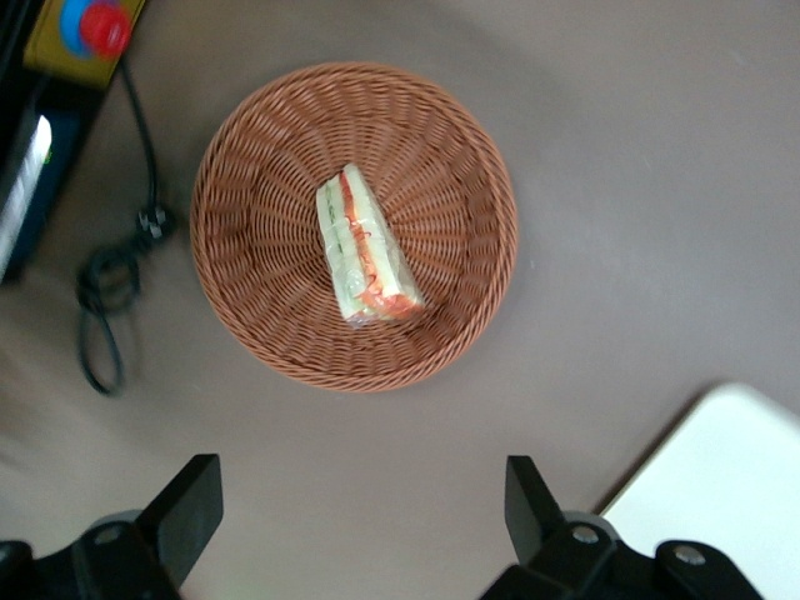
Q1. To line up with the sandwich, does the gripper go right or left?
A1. left

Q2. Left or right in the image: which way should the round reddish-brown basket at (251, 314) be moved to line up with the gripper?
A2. right

